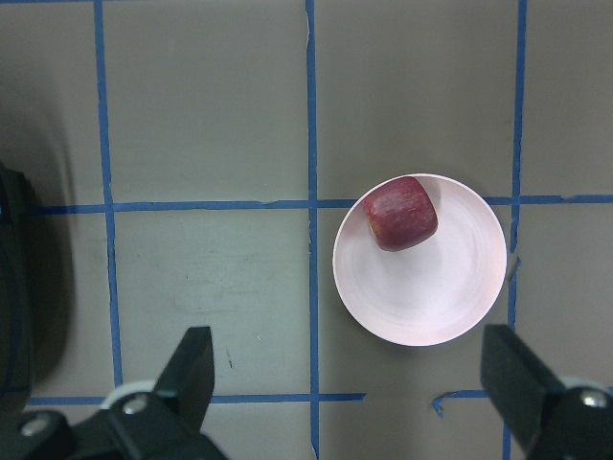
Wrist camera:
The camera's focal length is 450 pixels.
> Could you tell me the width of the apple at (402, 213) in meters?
0.066
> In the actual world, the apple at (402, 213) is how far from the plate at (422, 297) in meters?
0.133
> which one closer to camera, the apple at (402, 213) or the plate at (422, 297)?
apple
